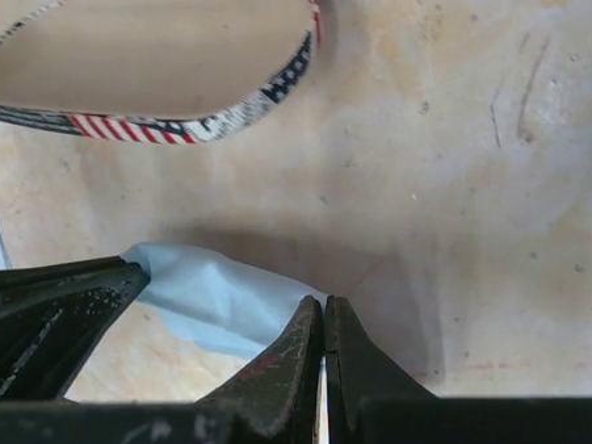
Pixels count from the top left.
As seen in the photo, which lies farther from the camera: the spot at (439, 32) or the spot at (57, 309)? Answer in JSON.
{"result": "spot at (57, 309)"}
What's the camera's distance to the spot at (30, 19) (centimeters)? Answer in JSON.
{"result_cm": 23.5}
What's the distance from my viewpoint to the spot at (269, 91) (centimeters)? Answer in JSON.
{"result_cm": 13.4}
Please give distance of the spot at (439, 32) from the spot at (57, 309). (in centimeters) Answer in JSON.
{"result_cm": 17.1}
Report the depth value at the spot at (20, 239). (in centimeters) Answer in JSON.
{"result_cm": 33.6}
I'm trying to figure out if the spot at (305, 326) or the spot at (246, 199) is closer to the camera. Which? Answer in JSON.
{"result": "spot at (305, 326)"}
